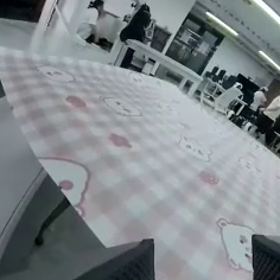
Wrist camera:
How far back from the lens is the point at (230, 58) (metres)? ~3.945 metres.
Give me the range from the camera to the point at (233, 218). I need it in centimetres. ~20.3 centimetres.
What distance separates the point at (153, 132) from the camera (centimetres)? ~33.5 centimetres.
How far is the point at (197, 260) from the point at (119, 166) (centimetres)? ~13.0 centimetres.
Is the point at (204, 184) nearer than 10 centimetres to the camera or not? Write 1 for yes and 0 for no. 0
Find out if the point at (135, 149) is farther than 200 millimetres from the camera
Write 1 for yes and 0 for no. 1
